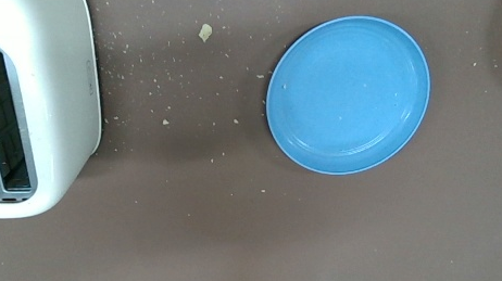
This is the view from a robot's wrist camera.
### Does the plate at pixel column 349, row 88 stretch wider than 10 centimetres?
yep

### Find the distance between the toaster at pixel column 7, row 16 and the camera. [cm] Digits only.
32.3

### Give the depth of the plate at pixel column 349, row 88 relative to the camera. [cm] Digits only.
51.7

